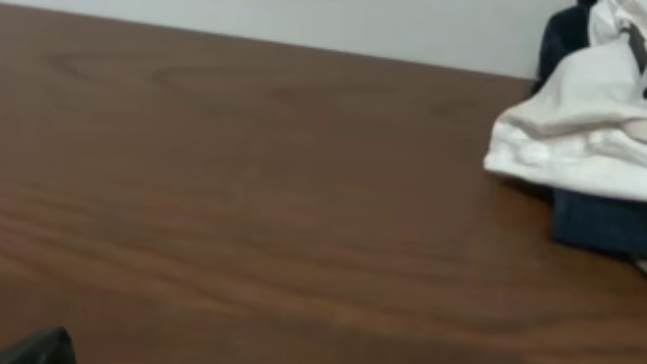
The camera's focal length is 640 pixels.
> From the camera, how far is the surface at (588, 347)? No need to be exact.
33cm
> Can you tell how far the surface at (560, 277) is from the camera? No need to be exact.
37cm
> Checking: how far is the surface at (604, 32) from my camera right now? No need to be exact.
44cm
